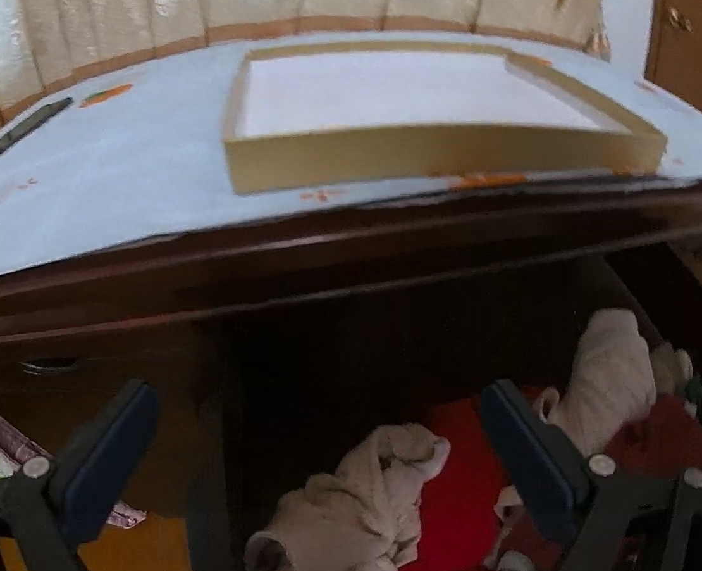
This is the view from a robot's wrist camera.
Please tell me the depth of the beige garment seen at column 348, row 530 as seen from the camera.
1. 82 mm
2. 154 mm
2
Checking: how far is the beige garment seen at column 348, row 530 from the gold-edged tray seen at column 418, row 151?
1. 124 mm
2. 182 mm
2
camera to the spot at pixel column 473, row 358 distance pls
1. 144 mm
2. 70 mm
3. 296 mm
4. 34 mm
3
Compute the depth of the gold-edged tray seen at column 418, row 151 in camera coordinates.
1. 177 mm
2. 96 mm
1
